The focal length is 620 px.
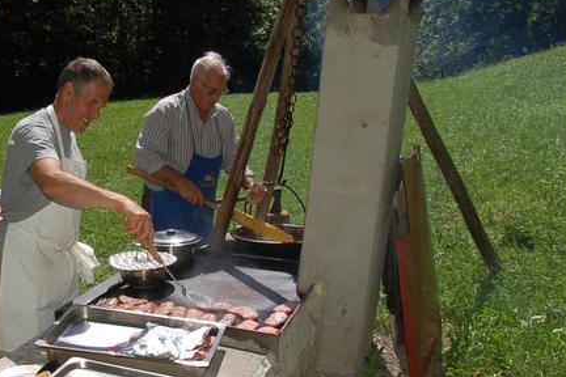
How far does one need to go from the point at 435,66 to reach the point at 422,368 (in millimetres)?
37787

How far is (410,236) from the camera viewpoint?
4.66m

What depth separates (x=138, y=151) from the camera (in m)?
5.29

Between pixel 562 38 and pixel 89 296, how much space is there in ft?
125

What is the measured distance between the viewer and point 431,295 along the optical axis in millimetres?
4980

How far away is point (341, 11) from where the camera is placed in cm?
415

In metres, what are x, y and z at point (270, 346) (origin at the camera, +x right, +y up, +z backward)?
(-0.08, -0.88, -3.43)

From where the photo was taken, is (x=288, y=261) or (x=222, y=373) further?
(x=288, y=261)

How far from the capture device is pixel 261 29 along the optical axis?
33417 mm

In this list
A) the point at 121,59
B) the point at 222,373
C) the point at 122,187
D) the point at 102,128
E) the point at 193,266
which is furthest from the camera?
the point at 121,59

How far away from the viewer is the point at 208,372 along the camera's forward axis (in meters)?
3.14

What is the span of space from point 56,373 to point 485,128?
38.3 ft

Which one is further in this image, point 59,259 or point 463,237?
point 463,237

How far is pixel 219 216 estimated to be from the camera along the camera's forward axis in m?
4.78

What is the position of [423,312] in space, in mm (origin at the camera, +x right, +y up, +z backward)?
(977, -911, -4719)

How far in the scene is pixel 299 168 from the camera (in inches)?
448

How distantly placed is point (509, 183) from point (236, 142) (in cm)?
483

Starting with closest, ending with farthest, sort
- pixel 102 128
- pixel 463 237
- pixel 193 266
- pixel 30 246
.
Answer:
1. pixel 30 246
2. pixel 193 266
3. pixel 463 237
4. pixel 102 128

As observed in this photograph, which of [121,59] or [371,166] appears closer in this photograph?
[371,166]

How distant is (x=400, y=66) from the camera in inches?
162

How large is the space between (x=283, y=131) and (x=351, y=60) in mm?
1193

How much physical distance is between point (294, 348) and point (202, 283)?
83 centimetres

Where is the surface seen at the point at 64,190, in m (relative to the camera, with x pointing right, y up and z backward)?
(-1.26, -0.01, -3.40)
